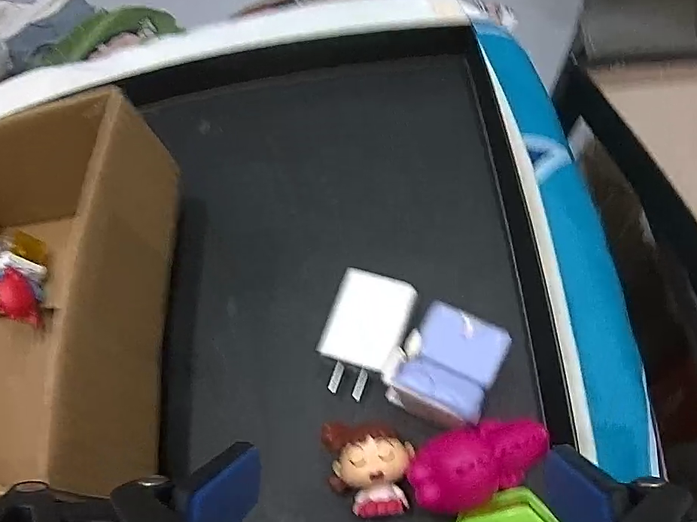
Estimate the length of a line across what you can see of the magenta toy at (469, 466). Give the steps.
Actual size ≈ 6.4 cm
Endpoints: (411, 488), (549, 437)
Apparent size = √((549 − 411)² + (488 − 437)²) = 147 px
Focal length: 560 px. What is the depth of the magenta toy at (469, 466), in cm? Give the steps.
Distance from the camera = focal length × actual size ÷ apparent size = 560 × 6.4 ÷ 147 = 24.4 cm
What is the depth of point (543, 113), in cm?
35.9
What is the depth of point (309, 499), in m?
0.26
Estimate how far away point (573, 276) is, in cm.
30.0
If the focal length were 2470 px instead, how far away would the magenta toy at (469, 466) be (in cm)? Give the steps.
Distance from the camera = focal length × actual size ÷ apparent size = 2470 × 6.4 ÷ 147 = 107.5 cm
